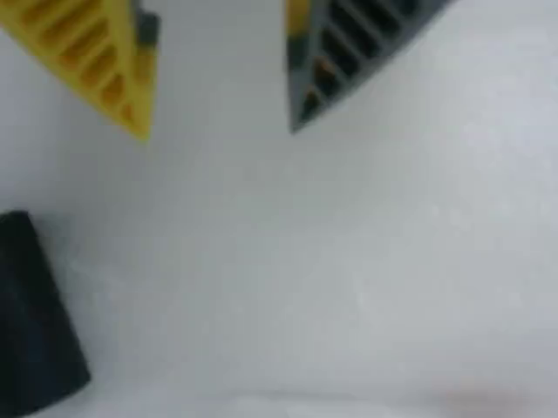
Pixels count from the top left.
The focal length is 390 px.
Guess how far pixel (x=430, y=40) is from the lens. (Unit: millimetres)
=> 192
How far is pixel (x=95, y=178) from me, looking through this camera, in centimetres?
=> 18.5
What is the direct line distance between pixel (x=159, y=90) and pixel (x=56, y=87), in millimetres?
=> 53
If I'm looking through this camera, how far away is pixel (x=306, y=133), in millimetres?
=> 182
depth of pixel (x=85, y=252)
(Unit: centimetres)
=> 17.6
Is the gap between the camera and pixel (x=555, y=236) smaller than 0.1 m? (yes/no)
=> No.
